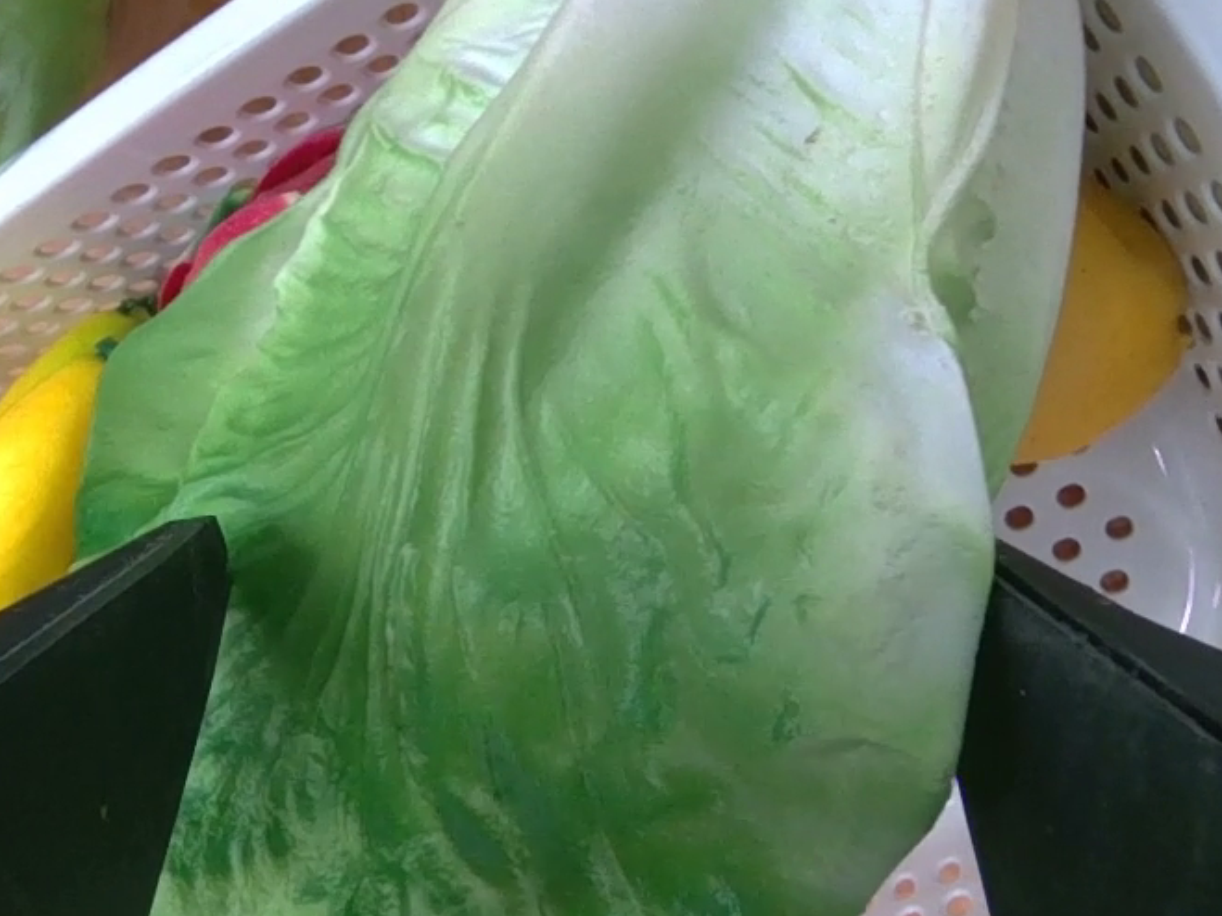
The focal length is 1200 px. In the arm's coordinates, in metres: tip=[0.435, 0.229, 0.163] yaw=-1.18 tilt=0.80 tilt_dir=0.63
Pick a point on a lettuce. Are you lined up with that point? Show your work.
Lettuce: pixel (623, 444)
Going straight down, the gripper lands at: (564, 549)
Gap right in the image: about 0.012 m
Gap up in the image: about 0.017 m
Image right, in the arm's axes = (cos(yaw), sin(yaw)) = (cos(-1.18), sin(-1.18)) = (0.381, -0.925)
Image up, in the arm's axes = (-sin(yaw), cos(yaw)) = (0.925, 0.381)
Move = gap right * image right + gap up * image up = 0.012 * (0.381, -0.925) + 0.017 * (0.925, 0.381) = (0.020, -0.005) m
New position = tip + move = (0.435, 0.229) + (0.020, -0.005) = (0.455, 0.224) m
Length of the move = sqrt(0.020^2 + (-0.005)^2) = 0.021 m
Lined up (within 0.02 m)? 0.021 >= 0.02, so no
